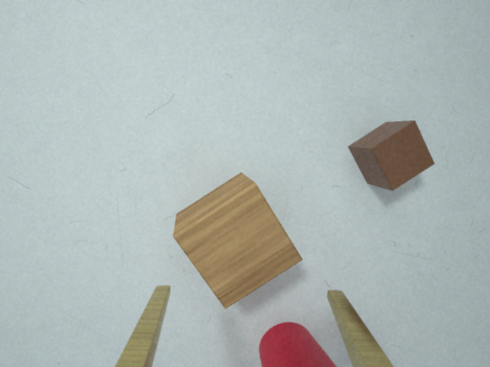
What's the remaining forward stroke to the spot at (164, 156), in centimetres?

About 10.8 centimetres.

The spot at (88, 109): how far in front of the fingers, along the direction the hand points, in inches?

About 4.2 inches.

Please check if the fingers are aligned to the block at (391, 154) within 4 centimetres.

No.

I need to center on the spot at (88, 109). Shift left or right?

Left.

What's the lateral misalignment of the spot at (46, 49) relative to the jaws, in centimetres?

12.6 centimetres left.

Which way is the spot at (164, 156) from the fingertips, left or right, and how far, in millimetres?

55 millimetres left.

